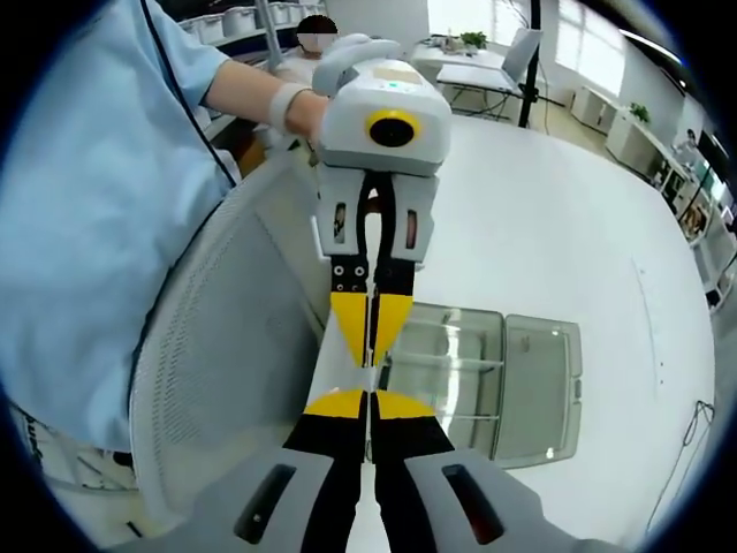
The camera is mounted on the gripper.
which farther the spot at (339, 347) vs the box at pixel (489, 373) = The spot at (339, 347).
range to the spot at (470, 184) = 15.4 inches.
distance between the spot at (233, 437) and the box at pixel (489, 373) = 11.4 inches.
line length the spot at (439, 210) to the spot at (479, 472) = 14.5 inches.
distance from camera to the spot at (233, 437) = 7.8 inches.
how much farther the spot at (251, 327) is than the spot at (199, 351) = 2.7 inches.
